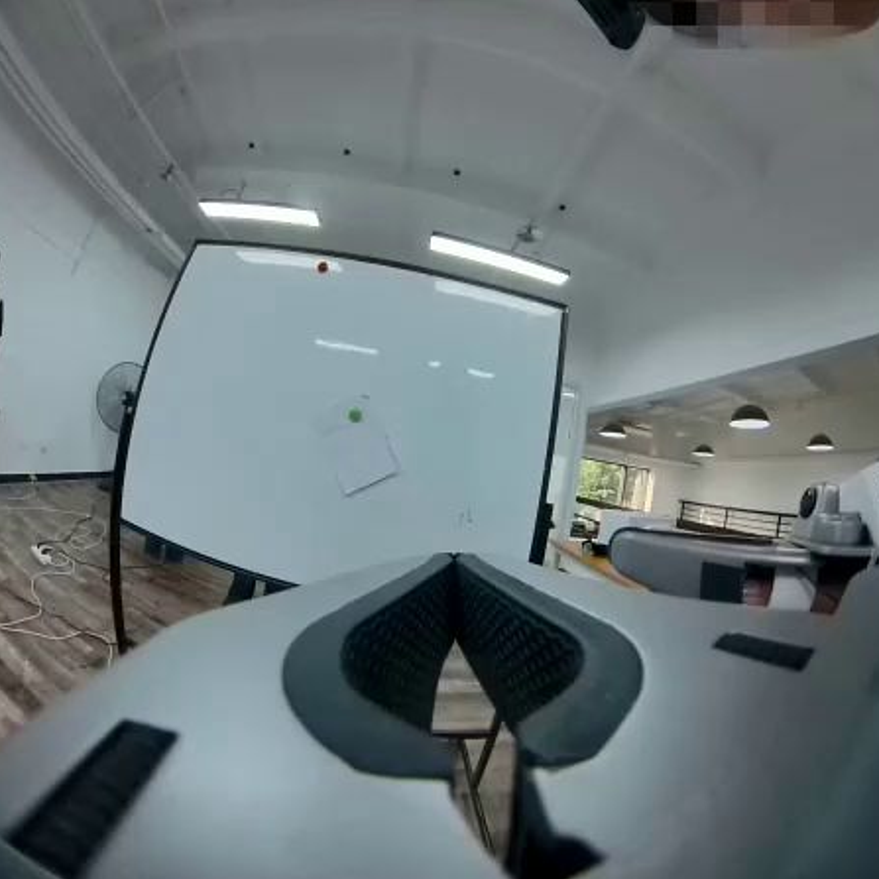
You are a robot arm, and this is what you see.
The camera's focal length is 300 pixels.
Q1. I'm curious how wide the paper at [356, 447] is.
A1. 156 millimeters

Q2. What's the camera's distance to the paper at [356, 447]?
A2. 694 millimeters

